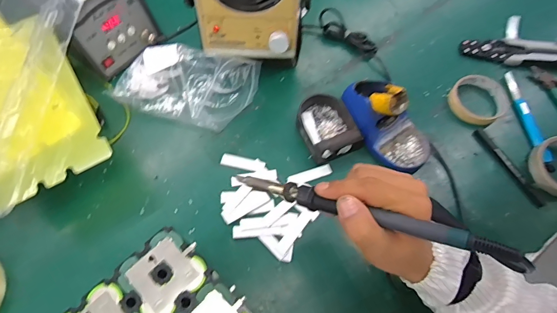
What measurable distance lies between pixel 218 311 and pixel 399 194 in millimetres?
188

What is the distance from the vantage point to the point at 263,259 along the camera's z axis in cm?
47.3

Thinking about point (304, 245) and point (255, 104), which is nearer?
point (304, 245)

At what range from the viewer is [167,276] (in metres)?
0.332

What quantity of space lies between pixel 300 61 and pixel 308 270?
0.346m

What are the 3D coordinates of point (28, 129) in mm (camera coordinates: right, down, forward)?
(-303, -33, 435)

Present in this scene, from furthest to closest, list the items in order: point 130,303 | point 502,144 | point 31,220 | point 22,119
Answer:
1. point 502,144
2. point 31,220
3. point 22,119
4. point 130,303

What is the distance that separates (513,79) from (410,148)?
0.228 meters

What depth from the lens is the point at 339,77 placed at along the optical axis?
0.593m

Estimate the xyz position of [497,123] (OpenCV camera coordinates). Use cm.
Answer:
(34.3, -5.2, 56.3)

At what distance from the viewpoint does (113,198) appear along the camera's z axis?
50.7 centimetres

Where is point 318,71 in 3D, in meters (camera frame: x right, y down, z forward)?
(0.068, -0.143, 0.606)

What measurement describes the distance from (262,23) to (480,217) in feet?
1.340

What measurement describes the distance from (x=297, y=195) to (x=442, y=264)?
14.5 cm

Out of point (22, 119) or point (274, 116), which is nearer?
point (22, 119)

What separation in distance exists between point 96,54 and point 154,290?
40.2cm

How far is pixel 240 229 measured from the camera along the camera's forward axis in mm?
484

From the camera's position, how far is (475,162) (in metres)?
0.539

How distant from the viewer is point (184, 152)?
53.7 cm

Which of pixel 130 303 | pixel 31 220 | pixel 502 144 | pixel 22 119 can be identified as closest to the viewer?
pixel 130 303

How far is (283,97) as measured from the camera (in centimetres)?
58.4

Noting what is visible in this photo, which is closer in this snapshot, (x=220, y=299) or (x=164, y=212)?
(x=220, y=299)

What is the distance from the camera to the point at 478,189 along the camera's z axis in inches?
20.40
